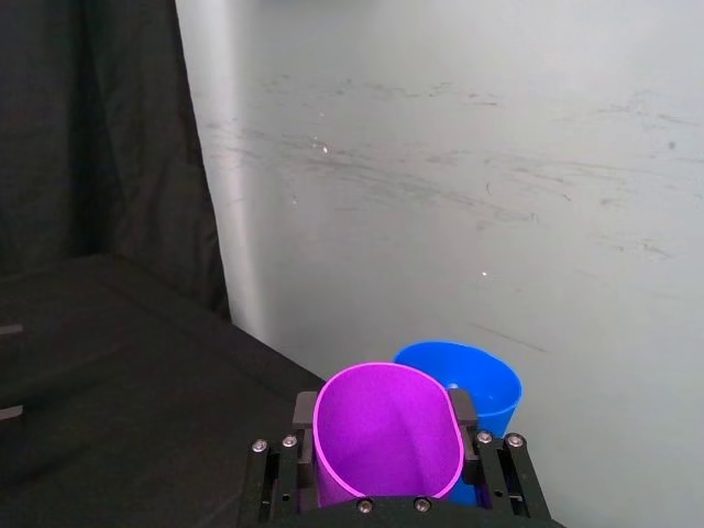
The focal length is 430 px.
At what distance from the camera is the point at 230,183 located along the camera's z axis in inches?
38.98

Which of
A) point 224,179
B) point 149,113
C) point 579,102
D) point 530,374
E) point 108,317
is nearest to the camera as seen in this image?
point 579,102

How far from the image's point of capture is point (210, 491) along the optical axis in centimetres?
35.1

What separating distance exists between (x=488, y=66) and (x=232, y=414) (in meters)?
0.51

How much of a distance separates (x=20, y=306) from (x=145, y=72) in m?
0.45

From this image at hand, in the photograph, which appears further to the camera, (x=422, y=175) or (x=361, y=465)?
(x=422, y=175)

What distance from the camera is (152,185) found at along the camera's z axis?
851mm

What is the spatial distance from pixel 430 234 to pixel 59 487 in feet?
1.78

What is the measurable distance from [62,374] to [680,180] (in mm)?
707

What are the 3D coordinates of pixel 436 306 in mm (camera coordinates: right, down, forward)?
(141, 69, 721)

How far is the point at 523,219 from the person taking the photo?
0.58 m

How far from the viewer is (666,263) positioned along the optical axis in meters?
0.49

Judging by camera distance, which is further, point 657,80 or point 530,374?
point 530,374

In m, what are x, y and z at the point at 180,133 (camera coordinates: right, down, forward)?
(-0.333, -0.256, 0.842)

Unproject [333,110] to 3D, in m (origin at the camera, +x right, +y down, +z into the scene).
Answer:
(-0.030, -0.261, 0.732)

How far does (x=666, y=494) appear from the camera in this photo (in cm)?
57.3

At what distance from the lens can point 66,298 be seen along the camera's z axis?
63.5cm

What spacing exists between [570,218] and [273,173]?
1.869ft

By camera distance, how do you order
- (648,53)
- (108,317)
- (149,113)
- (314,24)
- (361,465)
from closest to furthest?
(361,465) → (648,53) → (108,317) → (314,24) → (149,113)

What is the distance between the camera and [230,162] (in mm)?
966

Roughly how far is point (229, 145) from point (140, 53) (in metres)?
0.25

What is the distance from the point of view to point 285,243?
93.4cm

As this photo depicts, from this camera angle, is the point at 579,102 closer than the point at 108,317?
Yes
